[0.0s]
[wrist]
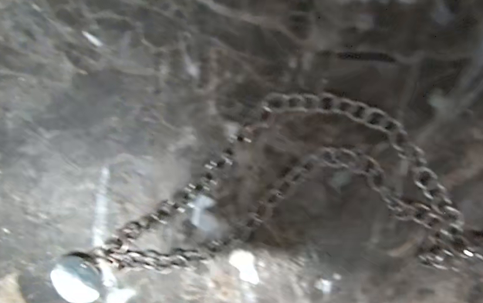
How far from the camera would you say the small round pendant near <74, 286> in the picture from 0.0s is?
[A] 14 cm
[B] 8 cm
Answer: [A]
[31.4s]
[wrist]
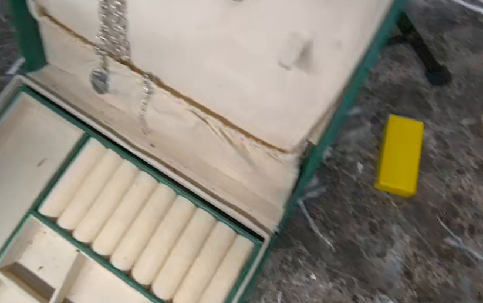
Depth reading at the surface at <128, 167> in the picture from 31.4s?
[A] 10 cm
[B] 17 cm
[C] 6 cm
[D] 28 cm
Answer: [D]
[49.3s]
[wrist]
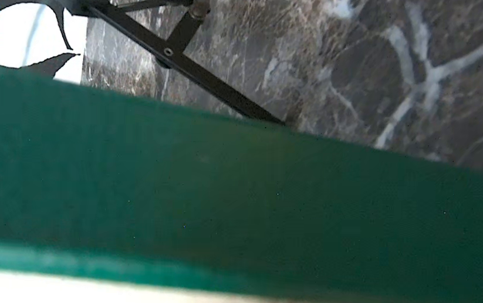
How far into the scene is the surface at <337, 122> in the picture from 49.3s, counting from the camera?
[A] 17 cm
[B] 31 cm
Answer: [A]
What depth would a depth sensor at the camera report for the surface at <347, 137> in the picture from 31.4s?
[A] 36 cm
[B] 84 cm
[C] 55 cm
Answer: [A]
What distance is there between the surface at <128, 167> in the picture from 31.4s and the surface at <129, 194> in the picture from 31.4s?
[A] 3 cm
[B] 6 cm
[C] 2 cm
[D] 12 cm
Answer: [C]
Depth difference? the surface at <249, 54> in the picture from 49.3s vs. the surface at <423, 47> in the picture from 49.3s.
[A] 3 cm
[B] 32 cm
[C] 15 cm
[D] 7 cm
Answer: [D]
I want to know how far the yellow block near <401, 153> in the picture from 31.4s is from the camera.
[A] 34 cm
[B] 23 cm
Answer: [A]
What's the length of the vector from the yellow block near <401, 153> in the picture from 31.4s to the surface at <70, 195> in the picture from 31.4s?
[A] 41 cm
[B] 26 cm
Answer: [B]
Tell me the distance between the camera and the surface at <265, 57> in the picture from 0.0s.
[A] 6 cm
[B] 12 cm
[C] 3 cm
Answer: [B]
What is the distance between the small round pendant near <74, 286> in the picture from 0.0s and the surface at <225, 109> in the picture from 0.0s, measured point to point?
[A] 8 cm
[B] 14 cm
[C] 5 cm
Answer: [A]
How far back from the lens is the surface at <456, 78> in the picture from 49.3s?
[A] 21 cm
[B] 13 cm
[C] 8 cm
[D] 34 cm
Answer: [B]
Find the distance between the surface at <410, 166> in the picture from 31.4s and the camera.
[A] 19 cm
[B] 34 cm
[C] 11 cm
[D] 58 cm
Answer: [B]
